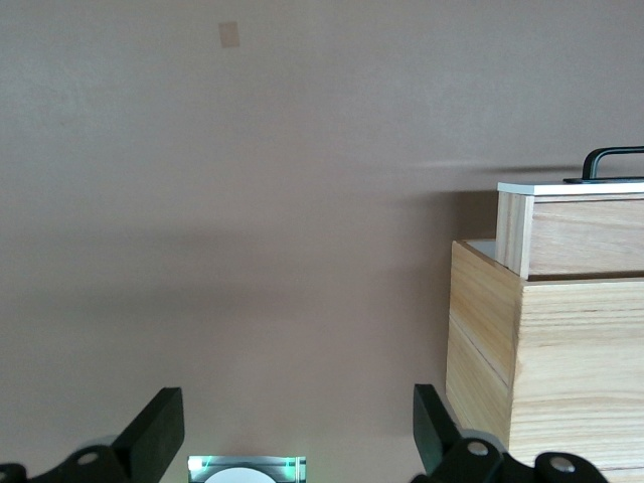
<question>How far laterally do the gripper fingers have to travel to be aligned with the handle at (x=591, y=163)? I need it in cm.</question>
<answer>Looks like 27.5 cm right.</answer>
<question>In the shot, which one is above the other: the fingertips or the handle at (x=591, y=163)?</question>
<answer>In the shot, the handle at (x=591, y=163) is above the fingertips.</answer>
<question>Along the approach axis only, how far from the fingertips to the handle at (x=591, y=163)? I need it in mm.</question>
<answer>234 mm.</answer>
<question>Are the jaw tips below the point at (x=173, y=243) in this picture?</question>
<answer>Yes.</answer>
